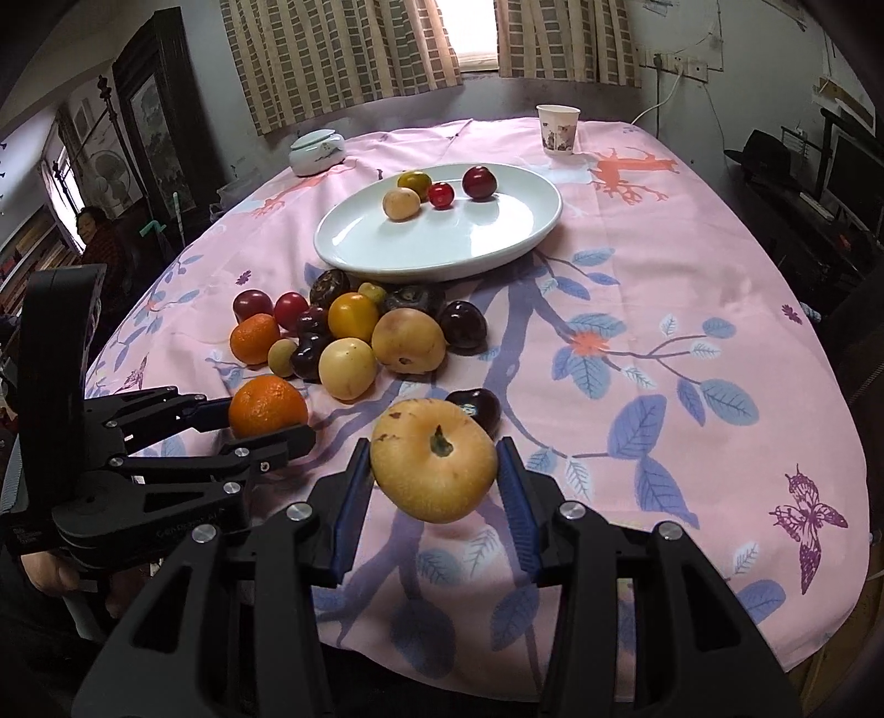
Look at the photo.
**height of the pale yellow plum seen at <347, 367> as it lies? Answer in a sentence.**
Its top is 29 mm up.

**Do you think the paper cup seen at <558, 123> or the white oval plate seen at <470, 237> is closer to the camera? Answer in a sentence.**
That's the white oval plate.

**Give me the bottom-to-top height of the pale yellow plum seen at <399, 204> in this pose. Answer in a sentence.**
I'd say 34 mm.

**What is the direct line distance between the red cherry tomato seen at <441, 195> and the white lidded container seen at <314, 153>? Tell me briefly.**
457 mm

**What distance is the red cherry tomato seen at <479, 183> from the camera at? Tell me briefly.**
Depth: 344 mm.

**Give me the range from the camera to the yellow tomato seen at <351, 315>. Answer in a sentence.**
It's roughly 228 mm from the lens.

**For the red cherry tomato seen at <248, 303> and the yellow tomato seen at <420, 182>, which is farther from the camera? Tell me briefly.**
the yellow tomato

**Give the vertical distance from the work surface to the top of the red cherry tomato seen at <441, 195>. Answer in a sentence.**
Its top is 26 mm up.

